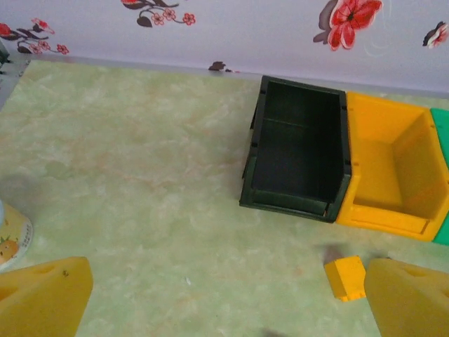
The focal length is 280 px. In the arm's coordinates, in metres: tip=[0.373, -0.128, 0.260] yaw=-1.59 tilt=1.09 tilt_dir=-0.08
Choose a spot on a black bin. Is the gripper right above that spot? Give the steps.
Black bin: pixel (298, 152)
Spot straight below the gripper: (202, 316)
Offset right in the picture: about 0.132 m
Offset up in the picture: about 0.225 m
Picture right, in the arm's axes = (cos(yaw), sin(yaw)) = (cos(-1.59), sin(-1.59)) = (-0.019, -1.000)
Picture up, in the arm's axes = (-sin(yaw), cos(yaw)) = (1.000, -0.019)
Move = offset right * picture right + offset up * picture up = 0.132 * (-0.019, -1.000) + 0.225 * (1.000, -0.019) = (0.222, -0.136) m
Goal = tip + move = (0.373, -0.128) + (0.222, -0.136) = (0.595, -0.264) m
Length of the move = sqrt(0.222^2 + (-0.136)^2) = 0.260 m
Lined up (within 0.02 m)? 0.260 >= 0.02, so no
